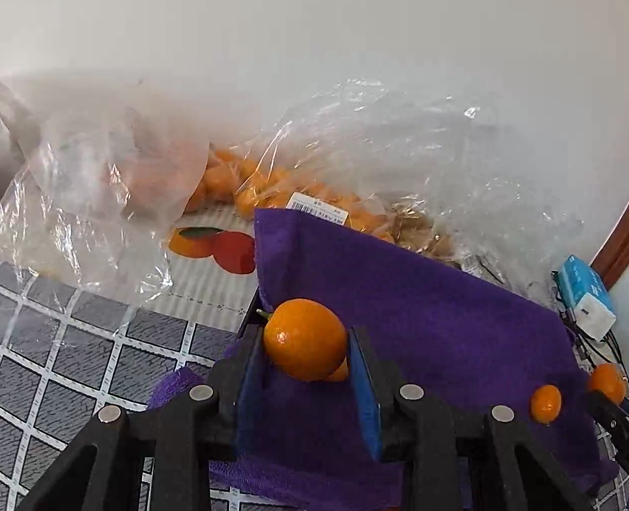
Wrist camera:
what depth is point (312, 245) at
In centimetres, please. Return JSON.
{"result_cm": 25.5}

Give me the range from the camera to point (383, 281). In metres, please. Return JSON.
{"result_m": 0.265}

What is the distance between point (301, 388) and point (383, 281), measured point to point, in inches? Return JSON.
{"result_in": 4.9}

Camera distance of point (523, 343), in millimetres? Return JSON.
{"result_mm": 266}

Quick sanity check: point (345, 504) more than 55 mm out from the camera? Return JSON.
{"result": true}

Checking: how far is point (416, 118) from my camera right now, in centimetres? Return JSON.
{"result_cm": 27.4}

